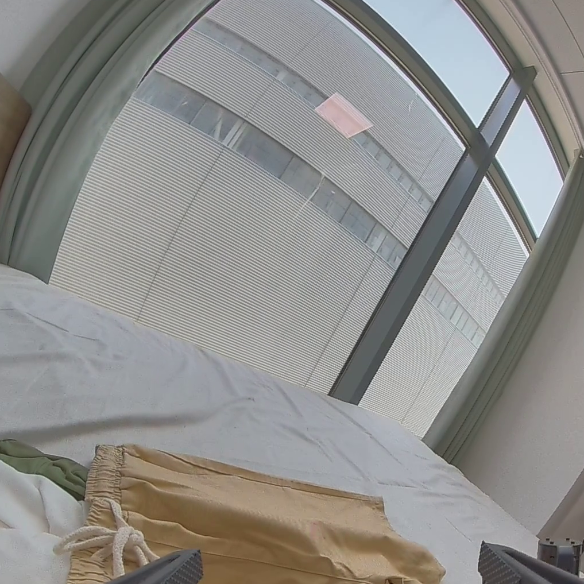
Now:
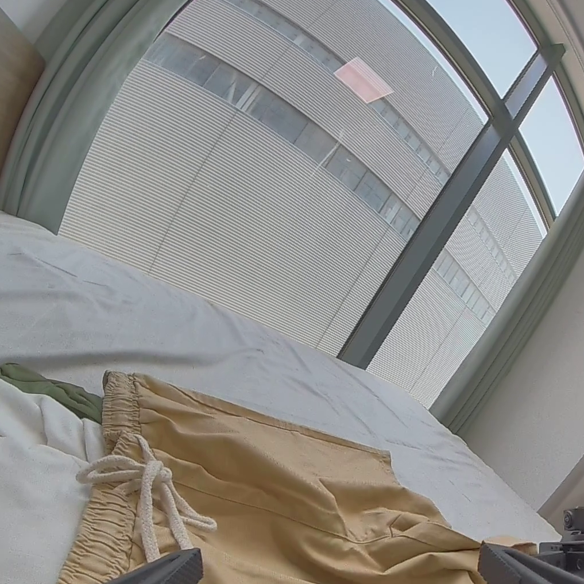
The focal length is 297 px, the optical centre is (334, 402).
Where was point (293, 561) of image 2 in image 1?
out of view
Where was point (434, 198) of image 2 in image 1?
[419, 227]
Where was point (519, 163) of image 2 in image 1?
[497, 188]
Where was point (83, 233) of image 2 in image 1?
[76, 277]
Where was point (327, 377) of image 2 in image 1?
[319, 419]
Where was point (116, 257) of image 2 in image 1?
[109, 300]
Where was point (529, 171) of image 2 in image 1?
[507, 196]
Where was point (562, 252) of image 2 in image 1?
[546, 270]
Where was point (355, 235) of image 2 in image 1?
[342, 268]
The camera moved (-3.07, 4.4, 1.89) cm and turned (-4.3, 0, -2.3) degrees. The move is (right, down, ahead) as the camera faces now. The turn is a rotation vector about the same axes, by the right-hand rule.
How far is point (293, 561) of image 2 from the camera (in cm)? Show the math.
Same point in image 1: out of view, so can't triangulate
Estimated depth ~ 23.5 cm
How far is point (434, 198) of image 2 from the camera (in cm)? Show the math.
Same point in image 1: (419, 227)
Lens distortion: too large to triangulate
Estimated depth ~ 129.7 cm
